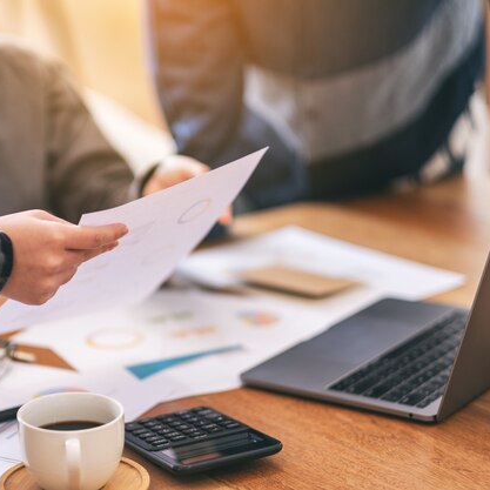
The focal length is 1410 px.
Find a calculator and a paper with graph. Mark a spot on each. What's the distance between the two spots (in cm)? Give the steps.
Calculator: pixel (196, 441), depth: about 109.9 cm
Paper with graph: pixel (174, 330), depth: about 140.3 cm
Gap in the image plane: about 6.8 cm
Depth gap = 140.3 - 109.9 = 30.4 cm
Total distance = sqrt(gap in the image plane^2 + depth gap^2) = sqrt(6.8^2 + 30.4^2) = 31.2 cm
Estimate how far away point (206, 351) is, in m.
1.338
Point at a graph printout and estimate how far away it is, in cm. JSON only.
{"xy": [139, 247], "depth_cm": 117.2}
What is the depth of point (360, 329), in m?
1.373
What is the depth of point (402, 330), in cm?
136.5
